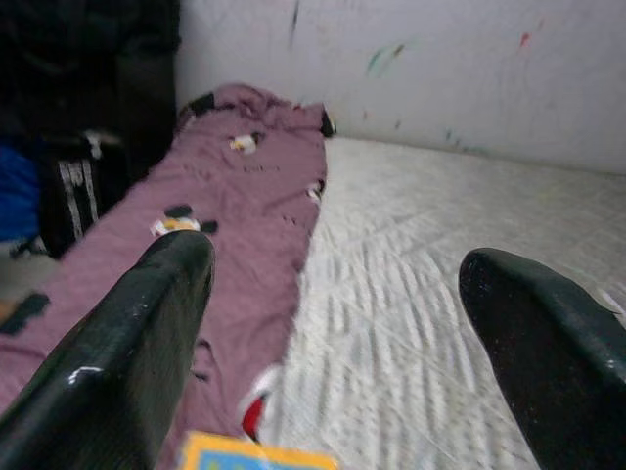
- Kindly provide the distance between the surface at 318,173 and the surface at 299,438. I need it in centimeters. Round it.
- 71 centimeters
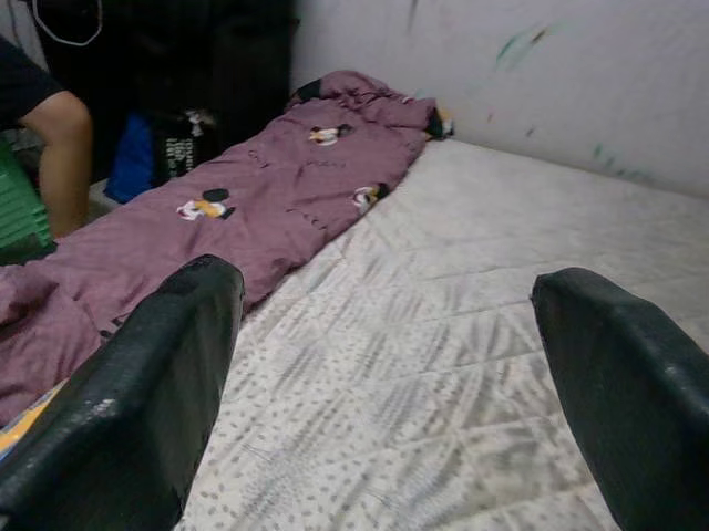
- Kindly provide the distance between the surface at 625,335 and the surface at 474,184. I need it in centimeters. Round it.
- 110 centimeters
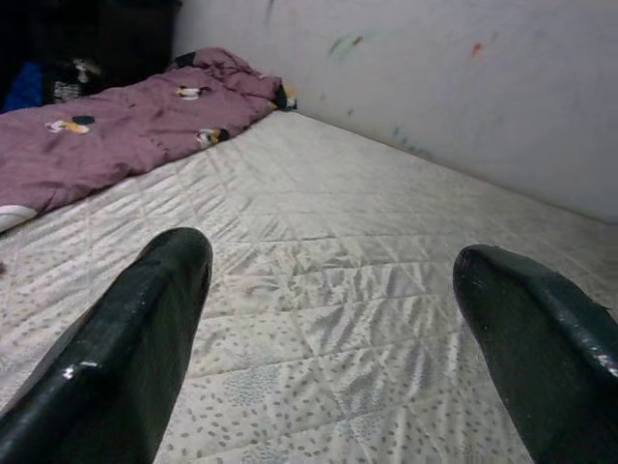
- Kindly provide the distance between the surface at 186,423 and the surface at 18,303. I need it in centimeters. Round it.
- 30 centimeters
